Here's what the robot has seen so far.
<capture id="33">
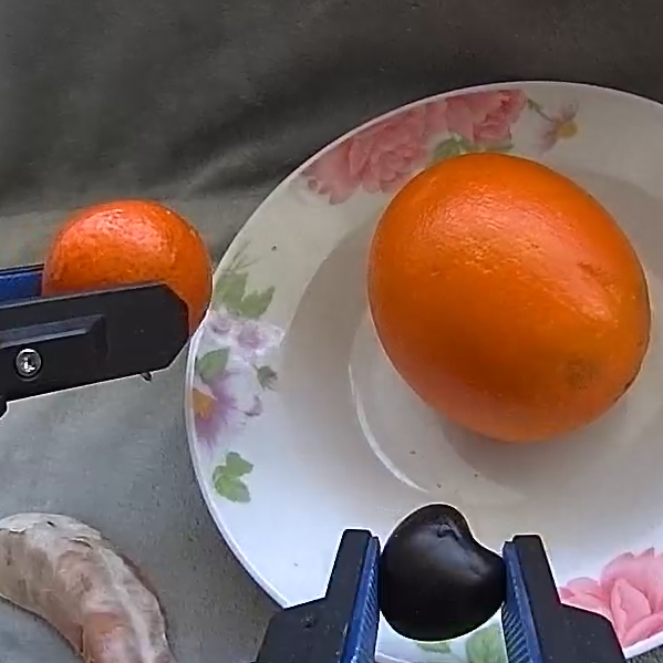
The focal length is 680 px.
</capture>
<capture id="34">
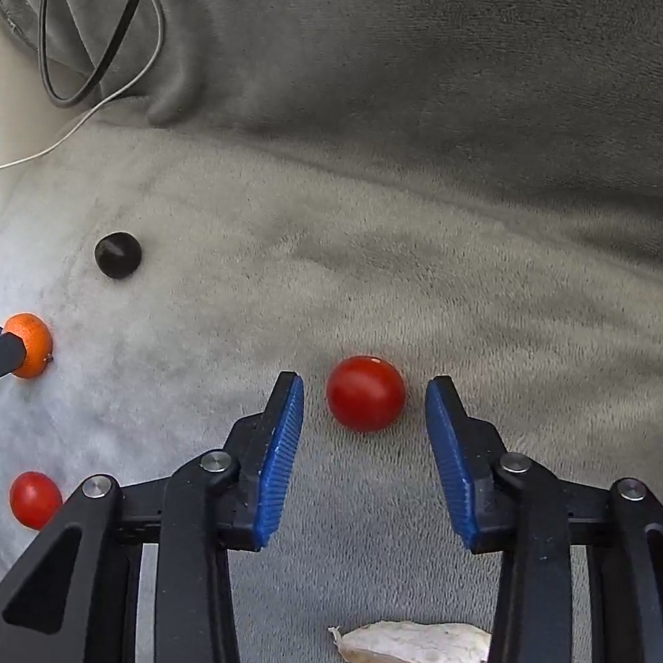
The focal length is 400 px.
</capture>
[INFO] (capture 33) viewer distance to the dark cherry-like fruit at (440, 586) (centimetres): 11.3
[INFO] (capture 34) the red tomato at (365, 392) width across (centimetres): 2.5
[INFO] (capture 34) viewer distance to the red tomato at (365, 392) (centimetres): 11.8
